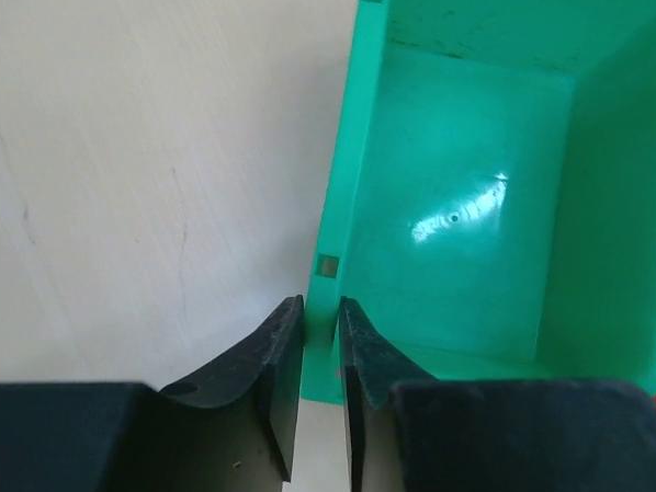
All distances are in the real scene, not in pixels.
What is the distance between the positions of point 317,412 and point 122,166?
15.3 cm

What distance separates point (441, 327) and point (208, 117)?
0.499 feet

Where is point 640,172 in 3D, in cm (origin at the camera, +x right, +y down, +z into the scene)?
(12.1, -2.9, 16.3)

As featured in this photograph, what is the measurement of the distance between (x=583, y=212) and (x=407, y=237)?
0.079 m

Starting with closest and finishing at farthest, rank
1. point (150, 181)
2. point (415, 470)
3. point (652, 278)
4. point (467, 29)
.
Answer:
point (415, 470) → point (652, 278) → point (467, 29) → point (150, 181)

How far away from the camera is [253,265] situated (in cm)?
20.8

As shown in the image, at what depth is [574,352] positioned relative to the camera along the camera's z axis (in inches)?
7.21

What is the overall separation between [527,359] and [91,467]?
0.212m

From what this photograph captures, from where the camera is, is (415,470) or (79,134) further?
(79,134)

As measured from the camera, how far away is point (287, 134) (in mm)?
212

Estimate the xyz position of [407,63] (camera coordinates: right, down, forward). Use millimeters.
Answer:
(38, -88, 208)

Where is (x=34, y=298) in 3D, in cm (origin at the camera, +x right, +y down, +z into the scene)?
(-14.4, 2.6, 21.1)

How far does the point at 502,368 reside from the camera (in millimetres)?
199

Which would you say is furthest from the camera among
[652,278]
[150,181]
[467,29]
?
[150,181]

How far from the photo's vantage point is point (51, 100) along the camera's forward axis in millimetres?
215

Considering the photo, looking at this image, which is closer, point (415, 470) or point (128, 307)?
point (415, 470)

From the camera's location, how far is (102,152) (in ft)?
0.699

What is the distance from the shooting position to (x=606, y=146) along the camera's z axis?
182 mm

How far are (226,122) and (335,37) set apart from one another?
0.068 meters

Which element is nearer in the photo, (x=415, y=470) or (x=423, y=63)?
(x=415, y=470)

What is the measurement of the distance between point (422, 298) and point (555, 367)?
68mm

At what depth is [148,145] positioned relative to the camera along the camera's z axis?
21.3 cm

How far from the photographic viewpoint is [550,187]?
0.207 m
